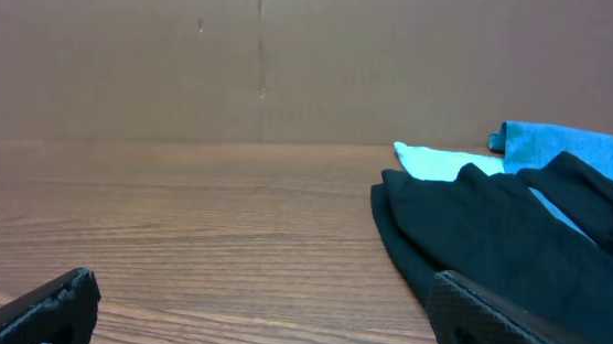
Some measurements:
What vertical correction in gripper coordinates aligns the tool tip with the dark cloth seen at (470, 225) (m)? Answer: down 0.142
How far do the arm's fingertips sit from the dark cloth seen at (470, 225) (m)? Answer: 0.343
